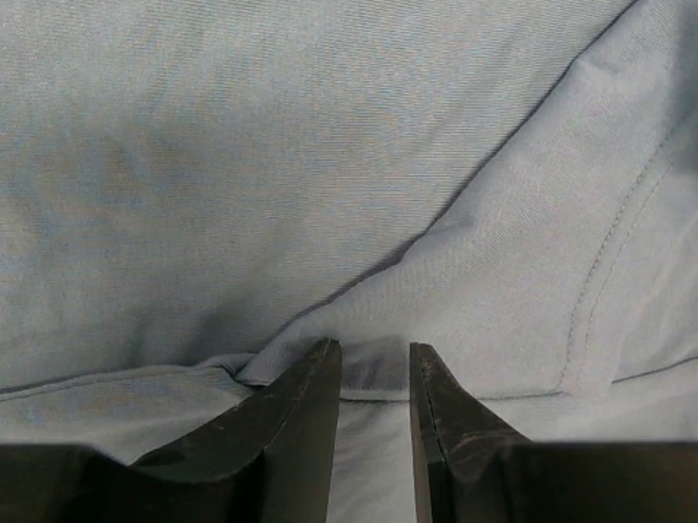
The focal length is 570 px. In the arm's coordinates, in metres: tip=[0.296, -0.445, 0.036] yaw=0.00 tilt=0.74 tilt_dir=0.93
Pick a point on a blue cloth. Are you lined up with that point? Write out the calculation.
Blue cloth: pixel (524, 157)
Going straight down, the gripper lands at: (357, 344)
Error right in the picture ≈ 0.052 m
Error up in the picture ≈ 0.049 m
Picture right, in the arm's axes = (cos(yaw), sin(yaw)) = (cos(0.00), sin(0.00)) = (1.000, 0.000)
Picture up, in the arm's axes = (-sin(yaw), cos(yaw)) = (0.000, 1.000)
Move = error right · picture right + error up · picture up = 0.052 · (1.000, 0.000) + 0.049 · (0.000, 1.000) = (0.052, 0.049) m
Target = tip + move = (0.296, -0.445) + (0.052, 0.049) = (0.348, -0.396) m
Distance to move = √(0.052² + 0.049²) = 0.071 m
Lined up (within 0.02 m)? 0.071 ≥ 0.02, so no
